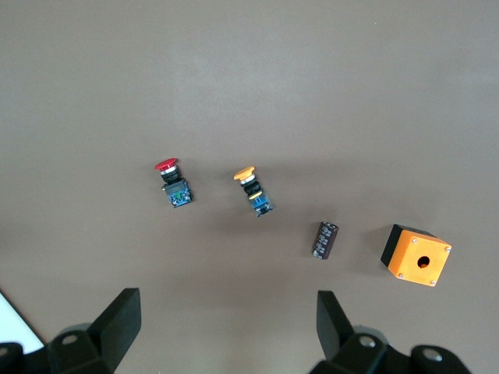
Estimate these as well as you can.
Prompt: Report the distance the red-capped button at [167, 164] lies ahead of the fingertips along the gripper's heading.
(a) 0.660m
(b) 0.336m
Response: (b)

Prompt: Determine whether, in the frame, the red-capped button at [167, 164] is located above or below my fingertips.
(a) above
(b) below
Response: (a)

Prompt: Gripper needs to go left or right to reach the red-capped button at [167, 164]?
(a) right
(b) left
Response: (b)

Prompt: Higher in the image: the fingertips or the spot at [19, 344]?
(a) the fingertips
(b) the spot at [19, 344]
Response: (a)

